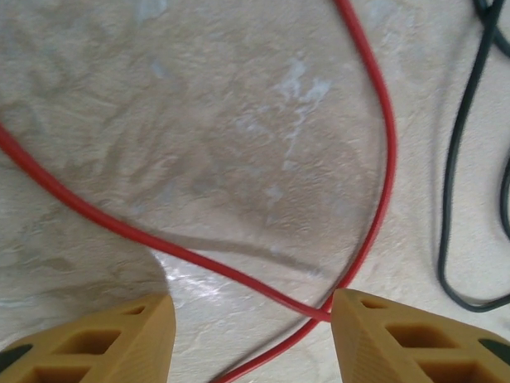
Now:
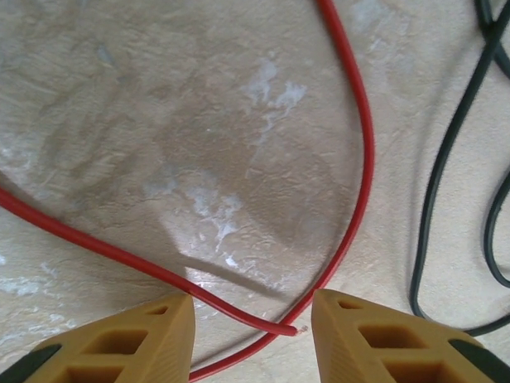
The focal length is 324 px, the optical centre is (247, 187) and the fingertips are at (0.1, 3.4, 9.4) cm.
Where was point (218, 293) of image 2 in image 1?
[264, 283]
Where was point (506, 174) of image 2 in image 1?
out of view
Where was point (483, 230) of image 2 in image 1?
[498, 200]
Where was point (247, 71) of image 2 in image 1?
[280, 71]
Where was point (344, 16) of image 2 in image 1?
[359, 13]
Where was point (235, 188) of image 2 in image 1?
[275, 180]
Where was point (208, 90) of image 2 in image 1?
[247, 91]
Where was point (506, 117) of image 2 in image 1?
[507, 92]
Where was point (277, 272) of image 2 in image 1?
[316, 257]
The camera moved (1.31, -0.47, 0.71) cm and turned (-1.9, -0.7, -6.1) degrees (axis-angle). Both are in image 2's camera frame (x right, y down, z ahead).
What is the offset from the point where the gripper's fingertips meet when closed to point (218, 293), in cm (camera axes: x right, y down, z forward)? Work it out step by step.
Match in image 1: (264, 283)
Lens distortion: small
With the camera's turn undone = (264, 283) rotated by (1.9, 0.7, 6.1) degrees = (258, 273)
Shift in x = 258 − 218 = 40 px
Pixels from centre = 258 − 247 = 11 px
Depth = (focal length × move right − pixels from centre × move ahead) ÷ shift = (324 × 1.31 − 11 × 0.71) ÷ 40 = (424.44 − 7.81) ÷ 40 = 416.63 ÷ 40 = 10.4 cm
Right of the camera = (x − centre x) × depth ÷ focal length = (218 − 247) × 10.4 ÷ 324 = -0.9 cm
Down from the camera = (y − centre y) × depth ÷ focal length = (293 − 187) × 10.4 ÷ 324 = 3.4 cm
From the fingertips = (right, down, depth) − fingertips = (-0.9, 3.4, 10.4) − (0.1, 3.4, 9.4) = (-1.0, 0.0, 1.0) cm
Between the fingers? maybe
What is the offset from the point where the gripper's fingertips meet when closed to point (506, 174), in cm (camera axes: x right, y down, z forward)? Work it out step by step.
Match in image 1: out of view, so can't triangulate
Depth ≈ 12.3 cm
Right of the camera ≈ 10.0 cm
Down from the camera ≈ -0.5 cm
From the fingertips = (right, down, depth) − fingertips = (10.0, -0.5, 12.3) − (0.1, 3.4, 9.4) = (9.9, -3.9, 2.9) cm
Between the fingers? no
